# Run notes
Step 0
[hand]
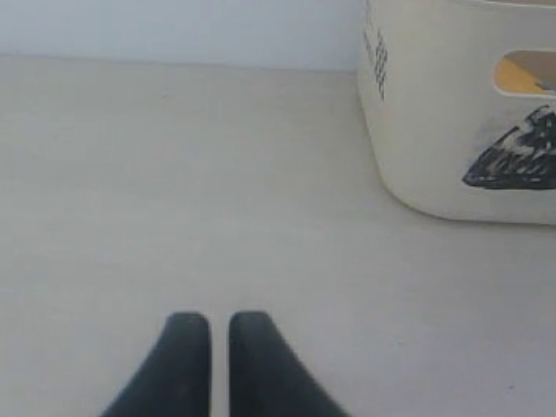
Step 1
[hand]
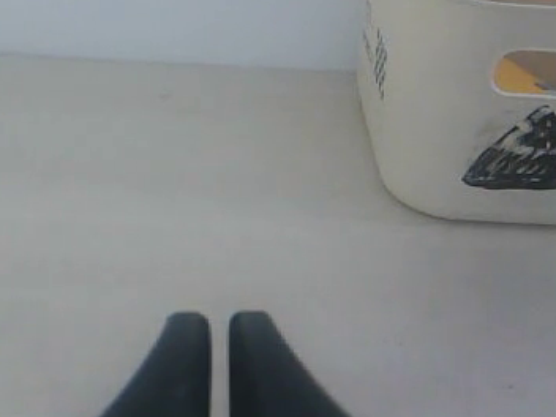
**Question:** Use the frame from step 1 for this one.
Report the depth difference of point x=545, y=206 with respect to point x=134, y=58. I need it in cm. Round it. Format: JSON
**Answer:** {"answer_cm": -20}

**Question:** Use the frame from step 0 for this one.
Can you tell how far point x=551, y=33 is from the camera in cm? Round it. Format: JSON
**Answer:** {"answer_cm": 39}

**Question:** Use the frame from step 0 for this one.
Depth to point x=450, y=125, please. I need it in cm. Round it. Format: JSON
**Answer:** {"answer_cm": 43}

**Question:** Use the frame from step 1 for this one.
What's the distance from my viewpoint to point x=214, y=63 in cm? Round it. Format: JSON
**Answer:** {"answer_cm": 67}

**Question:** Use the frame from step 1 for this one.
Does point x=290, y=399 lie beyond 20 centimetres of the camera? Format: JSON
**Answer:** {"answer": false}

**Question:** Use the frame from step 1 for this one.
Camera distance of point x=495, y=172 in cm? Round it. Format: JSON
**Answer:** {"answer_cm": 44}

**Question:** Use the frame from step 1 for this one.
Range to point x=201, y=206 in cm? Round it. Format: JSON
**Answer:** {"answer_cm": 48}

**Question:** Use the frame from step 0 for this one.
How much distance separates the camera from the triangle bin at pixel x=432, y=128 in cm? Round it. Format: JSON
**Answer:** {"answer_cm": 44}

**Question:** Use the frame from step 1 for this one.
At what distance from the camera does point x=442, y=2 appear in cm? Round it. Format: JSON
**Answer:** {"answer_cm": 40}

